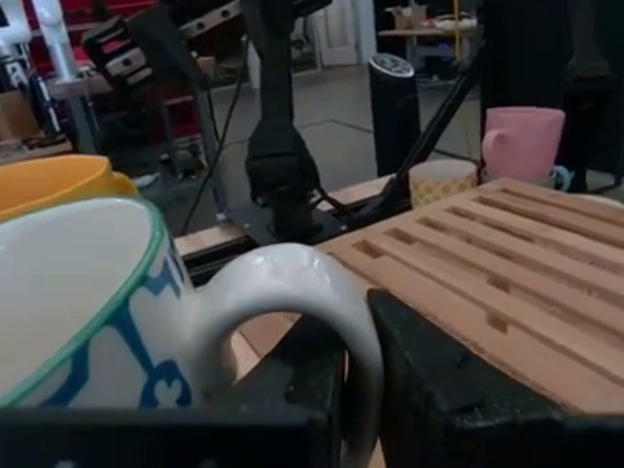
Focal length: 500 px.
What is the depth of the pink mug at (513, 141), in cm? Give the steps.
Actual span: about 8.7 cm
Opposite edges: (484, 137), (556, 147)
Span in pixels = sqrt((556 - 484)^2 + (147 - 137)^2) = 73 px
Distance = focal length * actual span / span in pixels = 500 * 8.7 / 73 = 59.6 cm
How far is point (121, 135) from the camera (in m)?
3.409
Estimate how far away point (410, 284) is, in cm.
27.0
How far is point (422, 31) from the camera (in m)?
3.787
